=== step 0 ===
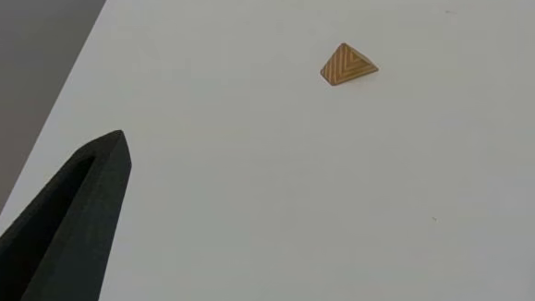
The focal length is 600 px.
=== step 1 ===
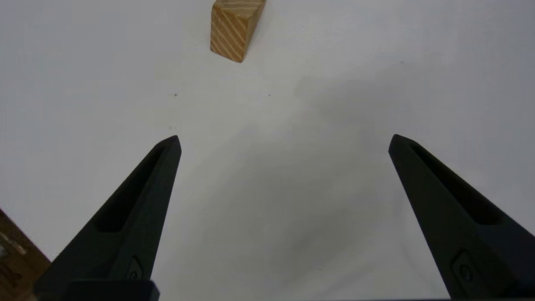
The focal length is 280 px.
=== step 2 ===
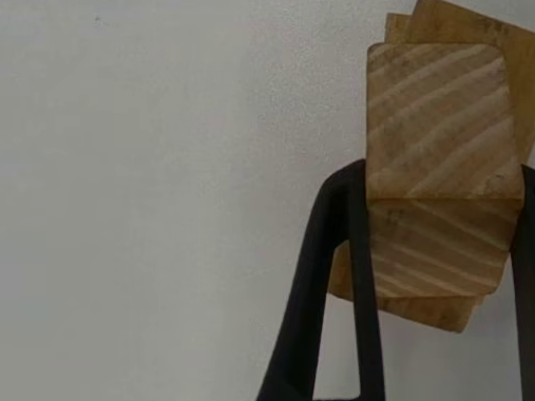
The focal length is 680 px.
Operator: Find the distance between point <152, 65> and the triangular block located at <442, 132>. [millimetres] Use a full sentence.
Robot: The distance separating point <152, 65> and the triangular block located at <442, 132> is roughly 85 mm.
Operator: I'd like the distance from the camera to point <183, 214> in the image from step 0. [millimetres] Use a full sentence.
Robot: Point <183, 214> in the image from step 0 has a depth from the camera of 427 mm.
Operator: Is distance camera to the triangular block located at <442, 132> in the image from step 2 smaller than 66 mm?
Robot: Nope
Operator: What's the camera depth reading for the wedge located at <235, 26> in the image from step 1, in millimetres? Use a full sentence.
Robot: The wedge located at <235, 26> in the image from step 1 is at a depth of 174 mm.
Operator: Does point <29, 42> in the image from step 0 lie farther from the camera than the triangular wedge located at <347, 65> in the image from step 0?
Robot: Yep
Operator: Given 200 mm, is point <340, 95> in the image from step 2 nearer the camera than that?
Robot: Yep
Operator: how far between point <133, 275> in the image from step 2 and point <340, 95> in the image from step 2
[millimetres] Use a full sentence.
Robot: The distance from point <133, 275> in the image from step 2 to point <340, 95> in the image from step 2 is 70 mm.
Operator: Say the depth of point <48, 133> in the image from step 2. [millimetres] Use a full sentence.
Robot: Point <48, 133> in the image from step 2 is at a depth of 179 mm.
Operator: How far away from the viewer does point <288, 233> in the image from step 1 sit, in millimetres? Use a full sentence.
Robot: Point <288, 233> in the image from step 1 lies at roughly 215 mm from the camera.
